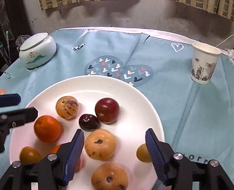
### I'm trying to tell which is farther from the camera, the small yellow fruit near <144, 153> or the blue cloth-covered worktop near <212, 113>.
The blue cloth-covered worktop

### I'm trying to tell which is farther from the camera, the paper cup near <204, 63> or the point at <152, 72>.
The point at <152, 72>

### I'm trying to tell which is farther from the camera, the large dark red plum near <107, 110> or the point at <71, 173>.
The large dark red plum near <107, 110>

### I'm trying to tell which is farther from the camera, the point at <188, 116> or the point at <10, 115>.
The point at <188, 116>

